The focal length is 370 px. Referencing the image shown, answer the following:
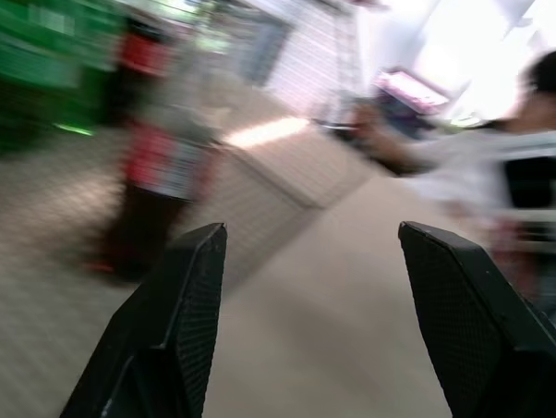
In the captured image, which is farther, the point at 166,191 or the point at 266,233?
the point at 266,233

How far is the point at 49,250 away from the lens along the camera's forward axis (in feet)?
0.733

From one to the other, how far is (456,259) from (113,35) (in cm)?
34.4

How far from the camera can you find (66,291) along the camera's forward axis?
207 millimetres

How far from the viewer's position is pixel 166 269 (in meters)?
0.071

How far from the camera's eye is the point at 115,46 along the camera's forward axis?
0.326 meters

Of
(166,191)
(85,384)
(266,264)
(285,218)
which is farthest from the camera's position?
(285,218)

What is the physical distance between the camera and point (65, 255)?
0.740 ft

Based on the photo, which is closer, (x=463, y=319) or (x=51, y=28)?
(x=463, y=319)

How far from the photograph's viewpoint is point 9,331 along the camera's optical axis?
175mm

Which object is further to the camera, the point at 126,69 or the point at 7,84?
the point at 126,69

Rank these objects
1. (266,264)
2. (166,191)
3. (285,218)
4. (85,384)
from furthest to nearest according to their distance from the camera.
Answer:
(285,218) > (266,264) > (166,191) > (85,384)

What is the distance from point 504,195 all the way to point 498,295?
20.1cm

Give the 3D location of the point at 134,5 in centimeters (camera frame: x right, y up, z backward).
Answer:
(-13.0, 18.5, -32.7)

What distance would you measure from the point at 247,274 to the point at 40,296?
143 millimetres

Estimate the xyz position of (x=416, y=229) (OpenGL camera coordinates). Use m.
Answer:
(0.036, -0.005, -0.095)

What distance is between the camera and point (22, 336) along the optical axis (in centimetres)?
17.6

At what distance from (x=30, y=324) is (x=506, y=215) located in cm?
28.2

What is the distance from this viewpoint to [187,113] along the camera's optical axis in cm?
19.1

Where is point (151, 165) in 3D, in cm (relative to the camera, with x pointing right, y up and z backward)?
(-6.7, 2.3, -19.4)

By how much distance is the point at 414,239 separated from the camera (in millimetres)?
95

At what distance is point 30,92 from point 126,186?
0.392 feet

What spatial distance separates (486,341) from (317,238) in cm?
33.5
